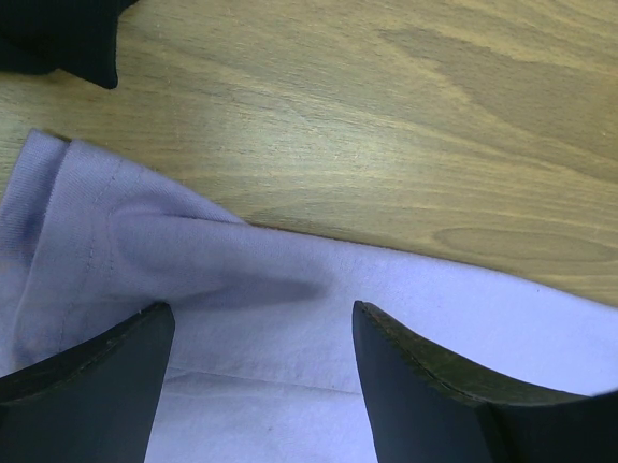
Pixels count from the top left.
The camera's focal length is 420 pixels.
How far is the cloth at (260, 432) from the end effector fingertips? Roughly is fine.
About 7 centimeters.

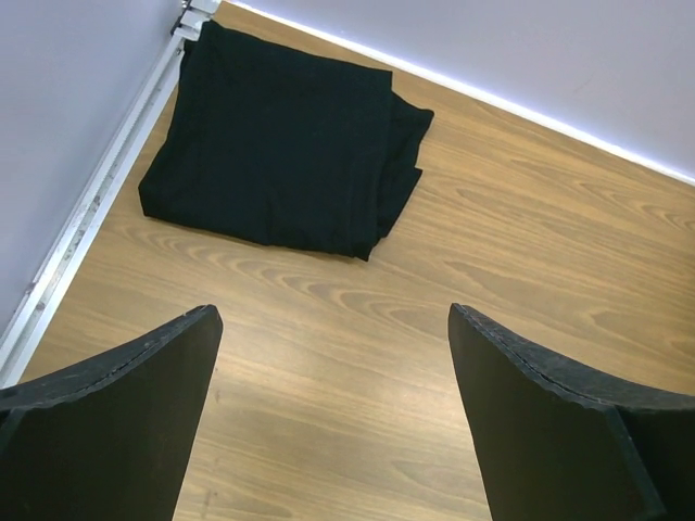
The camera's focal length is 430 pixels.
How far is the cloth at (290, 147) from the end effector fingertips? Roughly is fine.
About 34 centimeters.

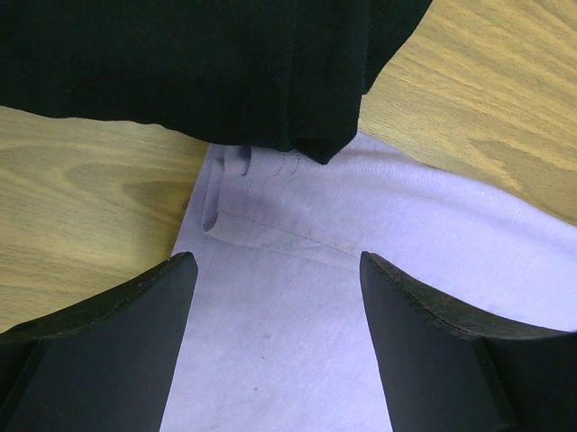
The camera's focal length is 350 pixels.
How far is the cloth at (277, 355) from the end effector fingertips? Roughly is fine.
About 9 centimeters.

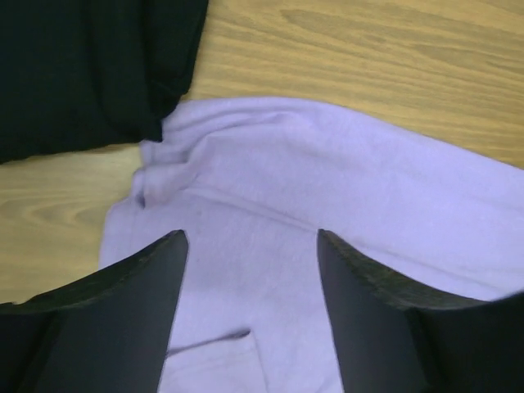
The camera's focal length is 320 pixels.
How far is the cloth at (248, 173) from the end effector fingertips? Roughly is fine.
About 11 centimeters.

